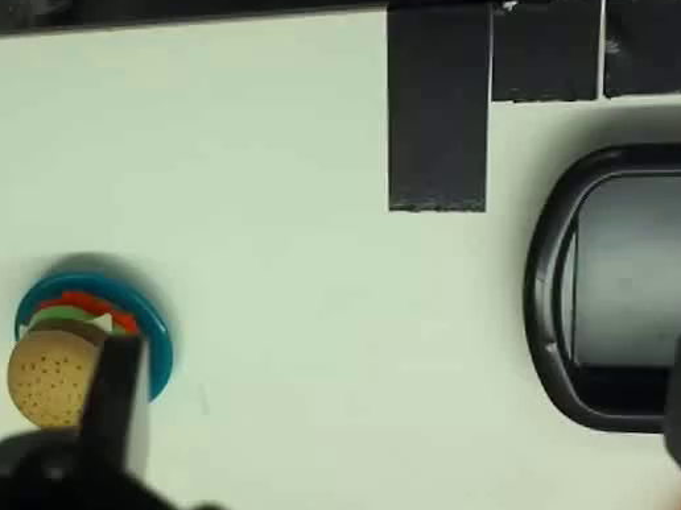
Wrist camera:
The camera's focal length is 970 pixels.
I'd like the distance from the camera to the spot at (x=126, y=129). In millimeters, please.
523 mm
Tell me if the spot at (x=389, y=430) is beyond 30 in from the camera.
No
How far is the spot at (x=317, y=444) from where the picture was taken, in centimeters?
58.7 cm
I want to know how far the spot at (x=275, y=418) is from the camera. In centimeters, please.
58.3 cm
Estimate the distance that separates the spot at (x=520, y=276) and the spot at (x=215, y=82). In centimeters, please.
19.2 cm
